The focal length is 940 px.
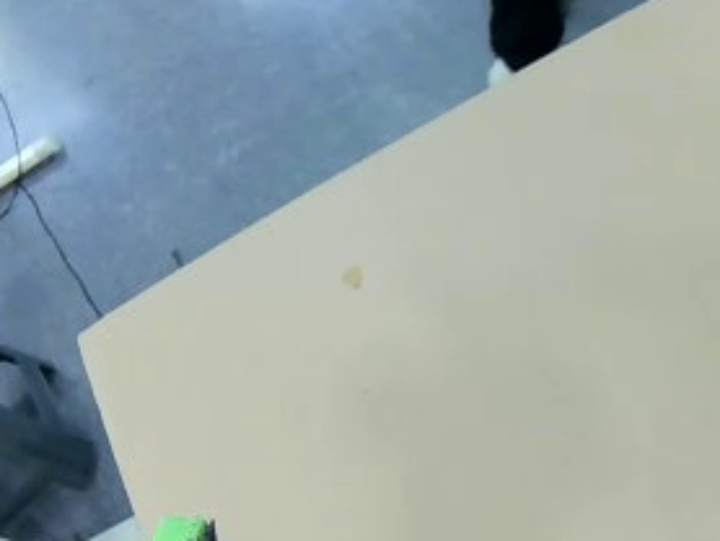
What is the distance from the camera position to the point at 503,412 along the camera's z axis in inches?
27.85

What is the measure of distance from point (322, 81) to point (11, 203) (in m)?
0.834

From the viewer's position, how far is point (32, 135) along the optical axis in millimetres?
2308

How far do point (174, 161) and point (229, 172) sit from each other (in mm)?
152

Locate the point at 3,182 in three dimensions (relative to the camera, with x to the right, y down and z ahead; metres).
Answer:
(-0.889, -0.216, 2.226)

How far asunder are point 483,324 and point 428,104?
4.196 feet

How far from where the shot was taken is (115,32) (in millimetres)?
2371

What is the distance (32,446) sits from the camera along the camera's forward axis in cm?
170.7

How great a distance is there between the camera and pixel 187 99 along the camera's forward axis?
2182 mm

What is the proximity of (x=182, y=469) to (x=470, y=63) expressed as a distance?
1397 millimetres

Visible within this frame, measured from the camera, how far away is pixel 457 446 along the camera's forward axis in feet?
2.321

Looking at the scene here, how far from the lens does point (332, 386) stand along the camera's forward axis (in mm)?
761

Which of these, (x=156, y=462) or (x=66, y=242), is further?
(x=66, y=242)

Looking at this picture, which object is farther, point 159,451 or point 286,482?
point 159,451

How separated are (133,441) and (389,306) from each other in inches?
10.01

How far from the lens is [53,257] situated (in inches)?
83.01

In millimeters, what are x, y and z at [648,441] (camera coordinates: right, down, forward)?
(211, 127, 662)

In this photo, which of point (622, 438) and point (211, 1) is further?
point (211, 1)

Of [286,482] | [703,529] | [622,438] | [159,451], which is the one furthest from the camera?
[159,451]

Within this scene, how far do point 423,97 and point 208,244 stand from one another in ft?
1.808

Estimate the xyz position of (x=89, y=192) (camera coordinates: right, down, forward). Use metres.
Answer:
(-0.641, -0.181, 2.158)

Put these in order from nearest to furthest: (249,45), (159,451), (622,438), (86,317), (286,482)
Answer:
(622,438), (286,482), (159,451), (86,317), (249,45)

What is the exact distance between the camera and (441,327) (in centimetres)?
75.5
